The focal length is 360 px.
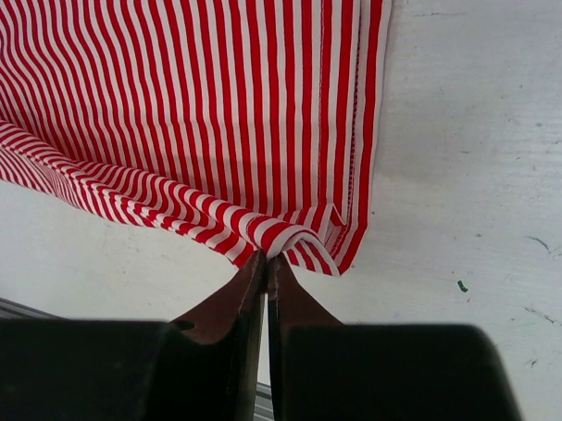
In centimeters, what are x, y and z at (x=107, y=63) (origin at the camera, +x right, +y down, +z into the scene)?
(-10.4, -8.9, 21.9)

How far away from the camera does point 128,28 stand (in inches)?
7.94

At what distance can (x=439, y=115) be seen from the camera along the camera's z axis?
162mm

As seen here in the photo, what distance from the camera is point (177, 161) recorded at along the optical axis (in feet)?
0.762

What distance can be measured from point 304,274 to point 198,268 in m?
0.092

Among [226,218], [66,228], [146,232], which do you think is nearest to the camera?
[226,218]

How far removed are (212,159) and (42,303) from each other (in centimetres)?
37.4

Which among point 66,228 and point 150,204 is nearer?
point 150,204

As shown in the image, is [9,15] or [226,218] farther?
[9,15]

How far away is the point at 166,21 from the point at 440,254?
0.191m

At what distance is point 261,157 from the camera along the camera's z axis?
20.6 centimetres

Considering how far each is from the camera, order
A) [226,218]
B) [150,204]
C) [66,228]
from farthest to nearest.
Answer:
[66,228]
[150,204]
[226,218]

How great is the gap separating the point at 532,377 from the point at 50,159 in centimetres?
34.5

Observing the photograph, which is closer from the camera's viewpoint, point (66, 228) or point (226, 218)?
point (226, 218)

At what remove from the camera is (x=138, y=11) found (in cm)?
19.4

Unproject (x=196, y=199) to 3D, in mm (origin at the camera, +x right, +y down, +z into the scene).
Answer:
(-48, -6, 207)

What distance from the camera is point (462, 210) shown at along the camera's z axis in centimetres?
17.8

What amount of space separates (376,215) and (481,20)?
3.92 inches

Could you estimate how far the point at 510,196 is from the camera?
166 millimetres

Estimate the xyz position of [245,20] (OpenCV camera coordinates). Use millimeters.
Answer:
(-17, -90, 173)

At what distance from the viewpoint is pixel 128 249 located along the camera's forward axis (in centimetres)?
31.2

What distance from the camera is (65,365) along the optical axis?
3.1 cm

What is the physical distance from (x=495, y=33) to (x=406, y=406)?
6.20 inches
